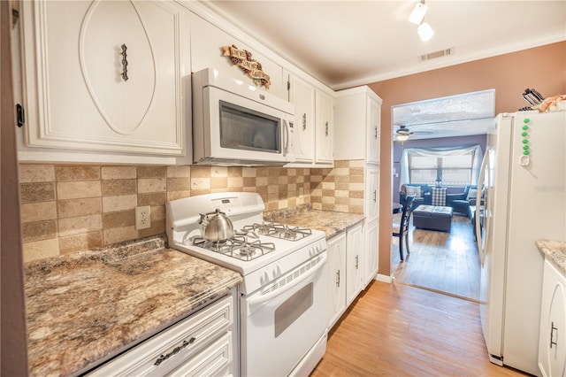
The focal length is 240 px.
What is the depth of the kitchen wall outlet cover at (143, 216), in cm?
131.2
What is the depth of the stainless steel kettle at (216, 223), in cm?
132.2
